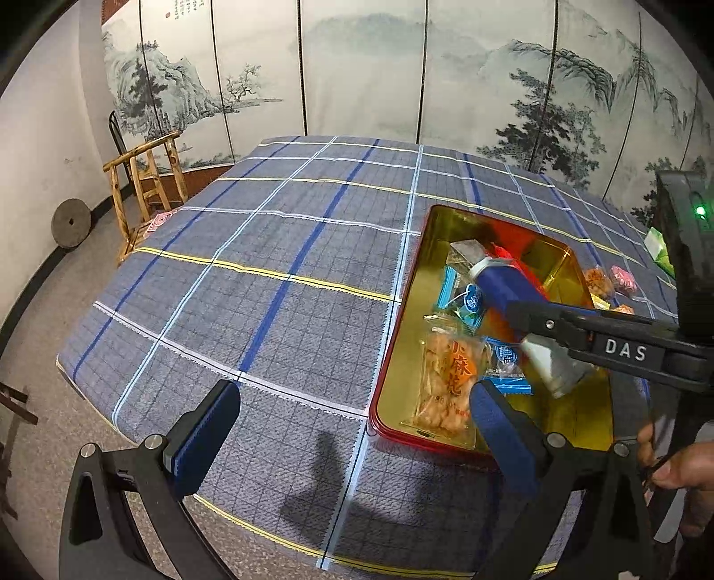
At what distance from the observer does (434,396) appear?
0.166 meters

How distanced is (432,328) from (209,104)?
1575 mm

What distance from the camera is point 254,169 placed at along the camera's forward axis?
1.543 ft

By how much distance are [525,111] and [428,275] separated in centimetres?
103.6

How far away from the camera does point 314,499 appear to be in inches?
5.56

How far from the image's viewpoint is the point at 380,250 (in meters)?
0.295

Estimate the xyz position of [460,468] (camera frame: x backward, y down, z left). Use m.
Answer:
(-0.152, 0.112, -0.072)

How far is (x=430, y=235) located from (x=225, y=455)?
0.274m

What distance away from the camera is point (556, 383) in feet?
0.459

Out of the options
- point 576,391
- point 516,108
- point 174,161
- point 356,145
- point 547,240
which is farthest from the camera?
point 174,161

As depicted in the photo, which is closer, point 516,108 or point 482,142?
point 516,108

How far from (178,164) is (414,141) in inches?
40.02

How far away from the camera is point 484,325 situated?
22.8cm

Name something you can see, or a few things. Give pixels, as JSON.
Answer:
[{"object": "wooden chair", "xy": [147, 188]}, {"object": "green packet", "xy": [658, 246]}]

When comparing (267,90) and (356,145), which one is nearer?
(356,145)

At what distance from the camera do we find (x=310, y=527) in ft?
0.421

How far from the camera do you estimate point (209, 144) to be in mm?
1212

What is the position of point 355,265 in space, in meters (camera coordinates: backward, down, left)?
(-0.277, -0.039, 0.000)
